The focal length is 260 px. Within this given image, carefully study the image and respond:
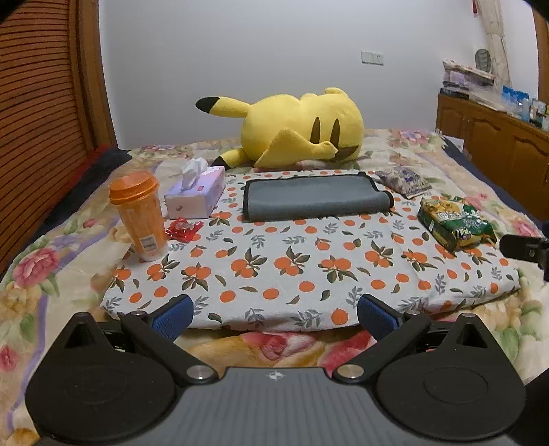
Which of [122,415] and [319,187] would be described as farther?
[319,187]

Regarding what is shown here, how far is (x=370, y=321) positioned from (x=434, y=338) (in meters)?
0.043

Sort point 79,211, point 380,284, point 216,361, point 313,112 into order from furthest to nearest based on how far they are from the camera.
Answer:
point 313,112, point 79,211, point 380,284, point 216,361

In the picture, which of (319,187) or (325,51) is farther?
(325,51)

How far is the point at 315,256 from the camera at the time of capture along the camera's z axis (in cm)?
38.4

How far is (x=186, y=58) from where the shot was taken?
4.444ft

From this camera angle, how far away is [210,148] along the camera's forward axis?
0.968 metres

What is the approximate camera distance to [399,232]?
1.400 ft

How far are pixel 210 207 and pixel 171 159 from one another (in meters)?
0.502

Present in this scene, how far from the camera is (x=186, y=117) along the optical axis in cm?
161.6

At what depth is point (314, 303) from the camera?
30.7 centimetres

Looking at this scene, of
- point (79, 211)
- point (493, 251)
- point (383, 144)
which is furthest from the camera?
point (383, 144)

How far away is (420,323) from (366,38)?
195.7cm

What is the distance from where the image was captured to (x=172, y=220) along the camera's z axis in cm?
49.7

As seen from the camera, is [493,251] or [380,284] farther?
[493,251]

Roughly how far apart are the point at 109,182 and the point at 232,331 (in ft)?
2.177

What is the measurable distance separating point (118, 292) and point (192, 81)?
5.475ft

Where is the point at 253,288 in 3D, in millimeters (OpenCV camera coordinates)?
(-31, 67, 337)

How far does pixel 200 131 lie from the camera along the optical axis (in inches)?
66.54

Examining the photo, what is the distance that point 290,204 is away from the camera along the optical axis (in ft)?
1.573

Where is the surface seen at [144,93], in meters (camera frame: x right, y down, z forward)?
(-0.973, -1.058, 1.468)

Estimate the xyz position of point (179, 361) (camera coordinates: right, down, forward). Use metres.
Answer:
(-0.028, 0.036, 0.064)

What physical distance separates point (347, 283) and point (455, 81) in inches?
76.65
